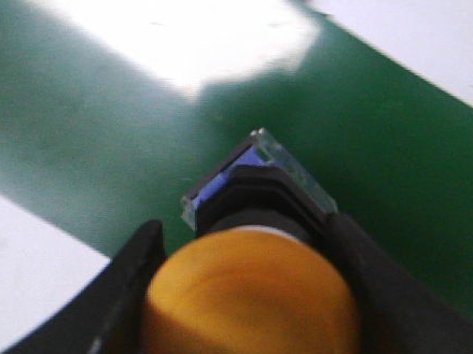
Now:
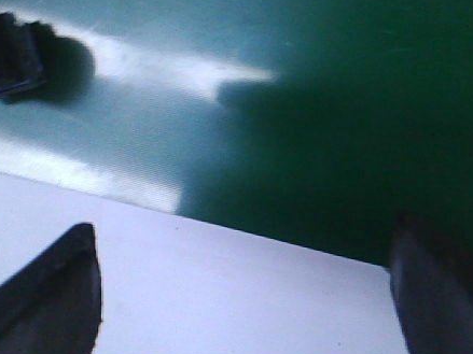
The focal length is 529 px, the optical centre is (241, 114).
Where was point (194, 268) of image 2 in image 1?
out of view
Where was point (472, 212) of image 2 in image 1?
out of view
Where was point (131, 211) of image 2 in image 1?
hidden
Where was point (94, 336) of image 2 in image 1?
on the gripper
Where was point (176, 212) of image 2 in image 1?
hidden
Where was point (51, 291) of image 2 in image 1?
on the gripper
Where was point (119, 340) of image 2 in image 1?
out of view
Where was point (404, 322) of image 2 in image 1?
on the gripper
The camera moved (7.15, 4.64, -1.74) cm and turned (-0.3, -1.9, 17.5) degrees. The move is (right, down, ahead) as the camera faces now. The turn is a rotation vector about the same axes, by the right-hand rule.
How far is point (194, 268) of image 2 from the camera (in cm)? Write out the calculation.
Match in image 1: out of view, so can't triangulate
Depth ≈ 33.5 cm
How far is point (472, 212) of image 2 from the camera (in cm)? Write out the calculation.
Match in image 1: out of view, so can't triangulate
Depth ≈ 25.8 cm
